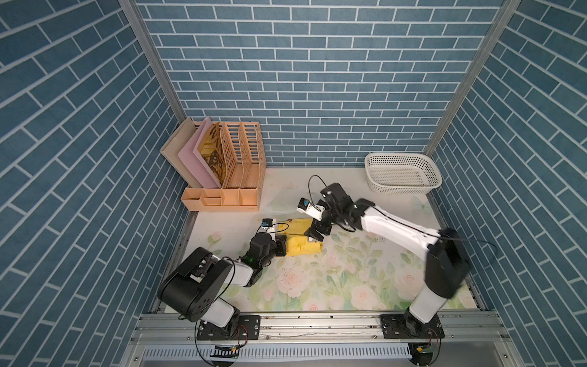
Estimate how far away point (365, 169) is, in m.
1.121
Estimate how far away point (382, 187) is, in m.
1.063
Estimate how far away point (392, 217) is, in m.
0.562
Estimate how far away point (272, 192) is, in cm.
112.9
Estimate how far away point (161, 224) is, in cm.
87.9
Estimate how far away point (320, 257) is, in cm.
91.2
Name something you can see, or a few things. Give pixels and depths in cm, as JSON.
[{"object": "pink board", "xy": [192, 155], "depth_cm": 87.7}, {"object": "beige board", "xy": [171, 150], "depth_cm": 88.3}, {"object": "white perforated plastic basket", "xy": [391, 172], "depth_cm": 121.5}, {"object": "yellow black patterned book", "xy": [211, 148], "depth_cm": 100.6}, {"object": "orange plastic file organizer", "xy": [243, 187], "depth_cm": 108.5}]
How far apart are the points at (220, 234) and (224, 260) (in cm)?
46.7
